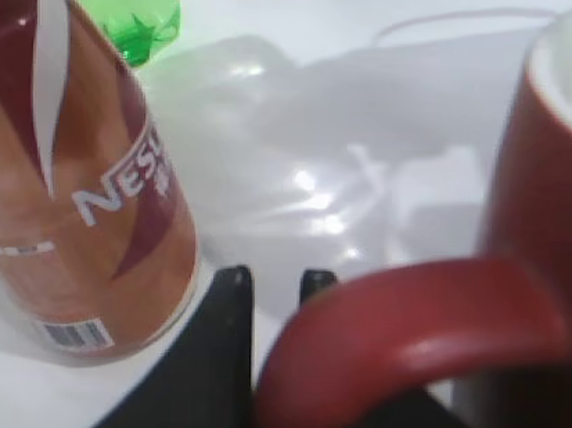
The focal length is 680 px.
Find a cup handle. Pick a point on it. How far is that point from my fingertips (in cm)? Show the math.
Where the fingertips would meet: pixel (274, 336), depth: about 12.0 cm
Cup handle: pixel (384, 334), depth: about 7.1 cm
Ahead = object depth - fingertip depth = 7.1 - 12.0 = -4.9 cm
Right of the fingertips: about 1.0 cm
Down from the fingertips: about -1.5 cm
Distance = sqrt(ahead^2 + right^2 + down^2) = sqrt((-4.9)^2 + 1.0^2 + (-1.5)^2) = 5.2 cm
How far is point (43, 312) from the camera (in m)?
0.189
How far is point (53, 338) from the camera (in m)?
0.198
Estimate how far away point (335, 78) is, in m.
0.294
